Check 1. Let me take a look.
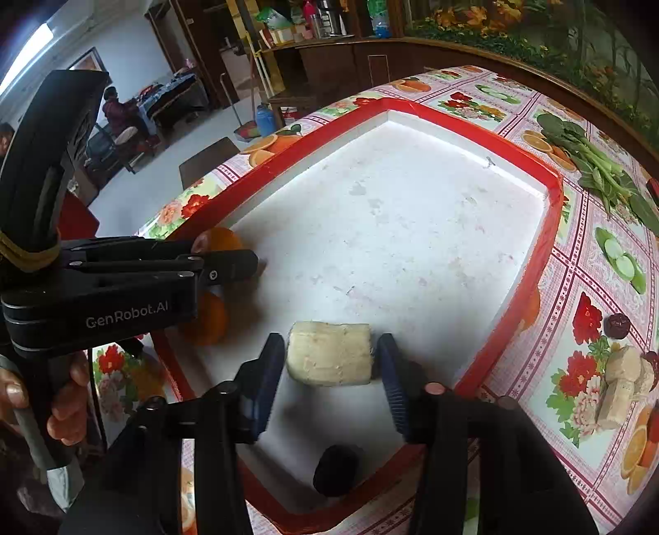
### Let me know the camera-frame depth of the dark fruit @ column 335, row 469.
8.5 cm

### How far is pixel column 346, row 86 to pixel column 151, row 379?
151.0 cm

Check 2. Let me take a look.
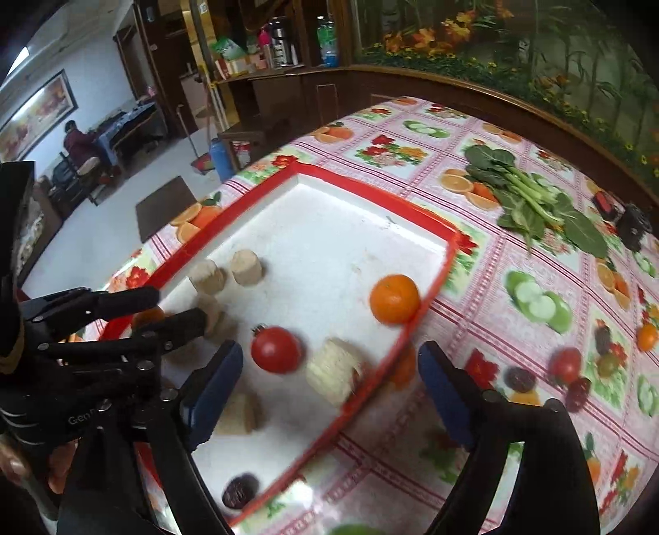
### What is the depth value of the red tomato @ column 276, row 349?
15.0 cm

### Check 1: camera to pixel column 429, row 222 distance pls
16.2 cm

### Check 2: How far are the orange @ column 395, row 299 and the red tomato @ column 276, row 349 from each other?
8.1 cm

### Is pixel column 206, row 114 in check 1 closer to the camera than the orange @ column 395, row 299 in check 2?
no

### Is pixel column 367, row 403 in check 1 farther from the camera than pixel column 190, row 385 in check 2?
yes

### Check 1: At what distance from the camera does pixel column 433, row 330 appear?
12.5 cm

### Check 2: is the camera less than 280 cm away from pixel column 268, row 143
yes

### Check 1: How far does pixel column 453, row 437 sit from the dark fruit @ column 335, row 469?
6.0 cm

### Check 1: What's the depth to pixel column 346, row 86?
112.1 cm

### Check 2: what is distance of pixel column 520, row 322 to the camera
16.3 cm

